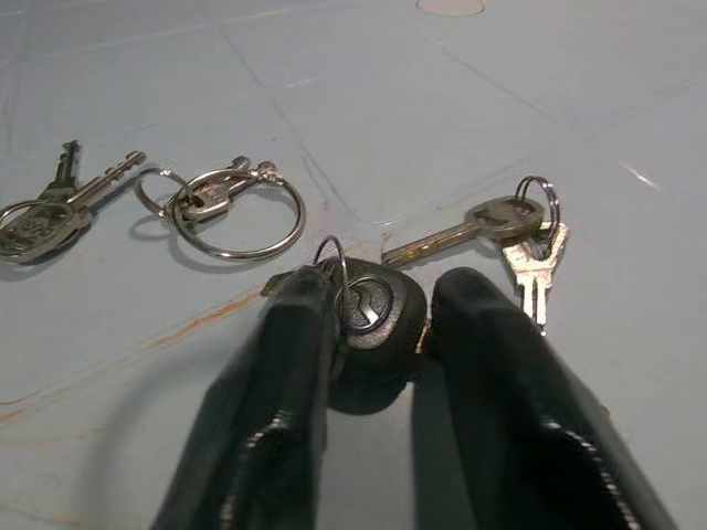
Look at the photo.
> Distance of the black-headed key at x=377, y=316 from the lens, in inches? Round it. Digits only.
4
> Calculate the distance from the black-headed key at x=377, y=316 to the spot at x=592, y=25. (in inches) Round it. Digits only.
11
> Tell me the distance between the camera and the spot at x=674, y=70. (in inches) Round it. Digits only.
9
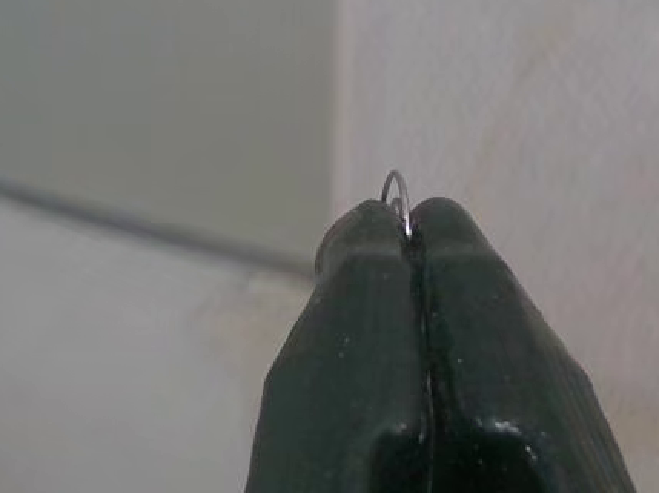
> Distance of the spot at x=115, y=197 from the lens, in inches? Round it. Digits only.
10
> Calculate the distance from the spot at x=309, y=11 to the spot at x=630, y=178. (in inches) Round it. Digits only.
4
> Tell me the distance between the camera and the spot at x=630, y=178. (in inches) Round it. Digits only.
6
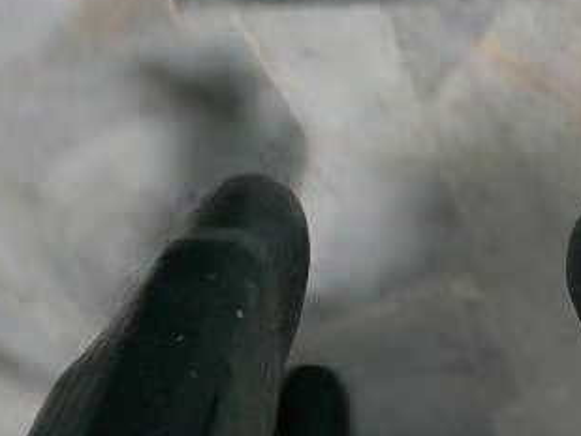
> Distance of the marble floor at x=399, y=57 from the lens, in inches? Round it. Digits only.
28
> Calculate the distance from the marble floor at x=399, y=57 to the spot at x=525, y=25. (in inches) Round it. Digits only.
5
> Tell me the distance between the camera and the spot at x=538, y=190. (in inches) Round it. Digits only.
28
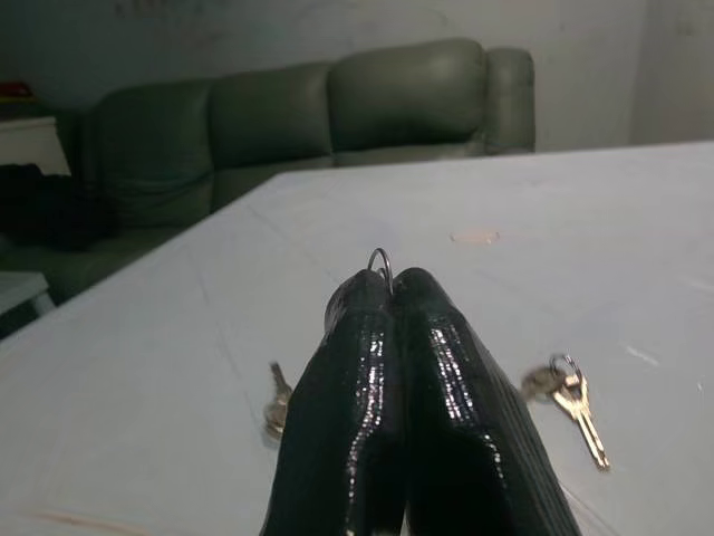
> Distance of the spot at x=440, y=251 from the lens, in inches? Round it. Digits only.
17
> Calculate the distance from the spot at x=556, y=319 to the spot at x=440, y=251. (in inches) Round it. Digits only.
6
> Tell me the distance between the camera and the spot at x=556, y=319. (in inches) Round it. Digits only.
12
